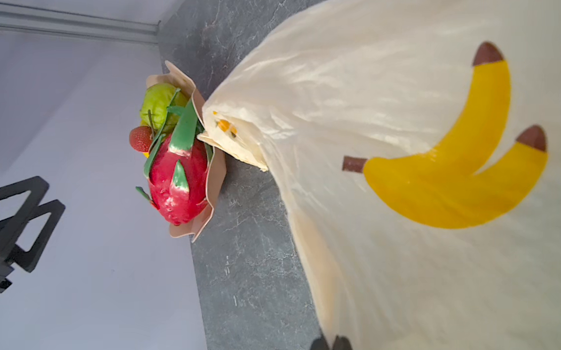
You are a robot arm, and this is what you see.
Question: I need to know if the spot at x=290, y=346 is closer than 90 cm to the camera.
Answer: Yes

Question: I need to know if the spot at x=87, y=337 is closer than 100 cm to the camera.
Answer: Yes

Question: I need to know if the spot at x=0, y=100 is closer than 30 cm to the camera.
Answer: No

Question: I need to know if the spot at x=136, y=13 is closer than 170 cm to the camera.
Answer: Yes

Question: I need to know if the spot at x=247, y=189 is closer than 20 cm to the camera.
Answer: No

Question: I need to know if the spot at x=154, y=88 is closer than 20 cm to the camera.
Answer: No

